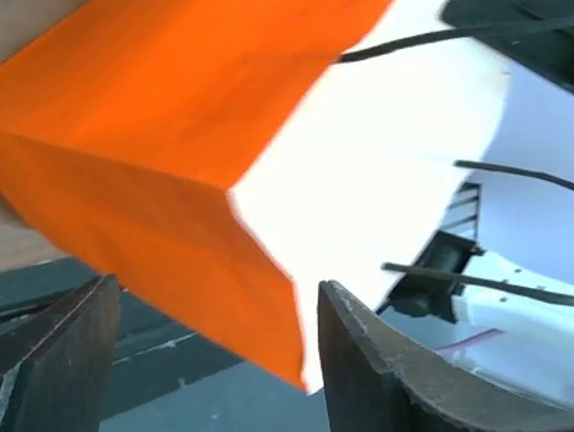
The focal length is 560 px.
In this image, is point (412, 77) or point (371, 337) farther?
point (412, 77)

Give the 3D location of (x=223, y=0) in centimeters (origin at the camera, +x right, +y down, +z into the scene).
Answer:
(-3.2, -10.9, 27.7)

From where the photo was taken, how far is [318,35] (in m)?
0.227

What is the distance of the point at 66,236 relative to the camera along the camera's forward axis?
33.0cm

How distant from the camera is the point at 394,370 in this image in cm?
8.7

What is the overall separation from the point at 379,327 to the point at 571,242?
78.4 cm

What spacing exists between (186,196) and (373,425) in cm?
12.8

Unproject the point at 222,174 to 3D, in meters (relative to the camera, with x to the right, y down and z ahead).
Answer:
(-0.022, -0.014, 0.185)

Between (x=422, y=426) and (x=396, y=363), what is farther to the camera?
(x=396, y=363)

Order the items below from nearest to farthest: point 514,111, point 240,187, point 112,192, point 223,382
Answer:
point 240,187 → point 112,192 → point 223,382 → point 514,111

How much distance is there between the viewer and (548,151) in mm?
797

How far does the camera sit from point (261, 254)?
198 mm

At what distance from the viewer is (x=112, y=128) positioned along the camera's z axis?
23.6cm

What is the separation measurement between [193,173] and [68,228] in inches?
6.28

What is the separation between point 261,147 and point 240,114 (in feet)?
0.080

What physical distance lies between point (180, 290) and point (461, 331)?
2.397 ft

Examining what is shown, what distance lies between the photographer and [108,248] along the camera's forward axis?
29.3 centimetres

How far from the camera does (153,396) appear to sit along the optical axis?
50.5 centimetres

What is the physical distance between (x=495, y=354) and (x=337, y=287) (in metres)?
0.839

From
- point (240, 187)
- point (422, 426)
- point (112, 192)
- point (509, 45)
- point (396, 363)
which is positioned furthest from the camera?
point (509, 45)

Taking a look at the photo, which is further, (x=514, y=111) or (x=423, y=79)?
(x=514, y=111)

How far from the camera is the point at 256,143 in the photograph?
0.624 feet

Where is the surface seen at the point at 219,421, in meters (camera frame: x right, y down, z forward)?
(-0.069, 0.206, 0.569)
